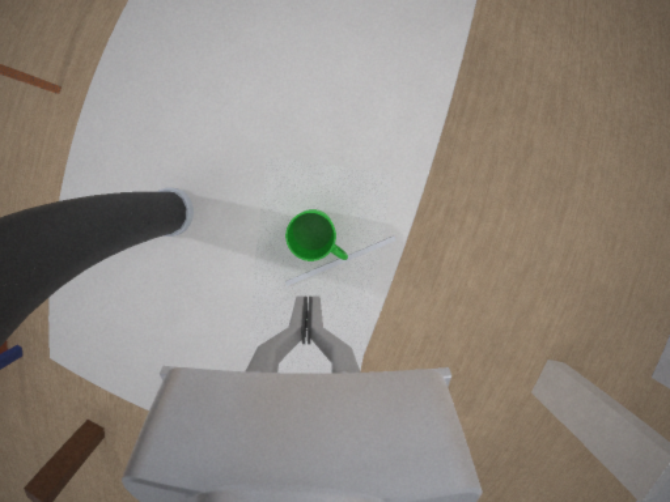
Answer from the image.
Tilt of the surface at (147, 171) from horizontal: 0°
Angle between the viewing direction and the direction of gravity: 9°
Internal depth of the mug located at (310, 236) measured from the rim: 9.3 centimeters
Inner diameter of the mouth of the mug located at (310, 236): 6.8 centimeters
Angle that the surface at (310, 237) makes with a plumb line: 90°
